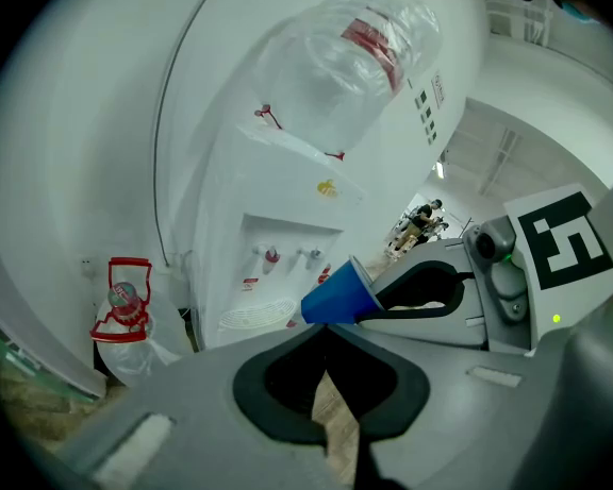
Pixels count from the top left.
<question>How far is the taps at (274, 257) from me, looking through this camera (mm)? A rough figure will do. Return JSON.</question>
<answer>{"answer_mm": 266}</answer>
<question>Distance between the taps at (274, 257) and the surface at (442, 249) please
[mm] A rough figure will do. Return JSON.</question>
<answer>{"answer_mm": 231}</answer>
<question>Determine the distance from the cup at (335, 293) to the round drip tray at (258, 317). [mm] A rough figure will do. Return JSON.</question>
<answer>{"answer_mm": 330}</answer>
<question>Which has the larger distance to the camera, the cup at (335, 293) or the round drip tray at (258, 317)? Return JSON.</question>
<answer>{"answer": "round drip tray"}</answer>
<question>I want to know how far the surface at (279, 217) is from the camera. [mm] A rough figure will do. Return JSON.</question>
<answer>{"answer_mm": 239}</answer>
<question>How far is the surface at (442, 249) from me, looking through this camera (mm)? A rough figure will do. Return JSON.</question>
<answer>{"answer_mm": 110}</answer>
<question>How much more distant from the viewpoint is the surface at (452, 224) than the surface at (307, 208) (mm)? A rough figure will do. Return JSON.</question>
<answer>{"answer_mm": 3502}</answer>
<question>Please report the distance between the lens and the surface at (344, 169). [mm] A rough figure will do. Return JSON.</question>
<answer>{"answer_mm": 611}</answer>
